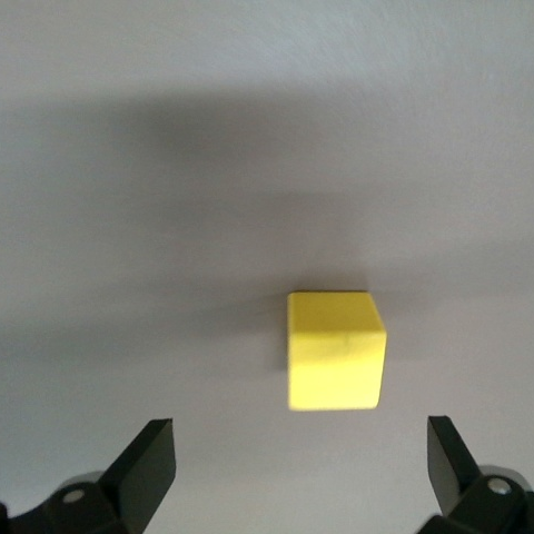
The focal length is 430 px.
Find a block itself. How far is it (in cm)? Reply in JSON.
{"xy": [336, 349], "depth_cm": 21.5}
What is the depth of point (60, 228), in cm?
22.6
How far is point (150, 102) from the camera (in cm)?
20.6
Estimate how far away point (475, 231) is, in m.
0.25
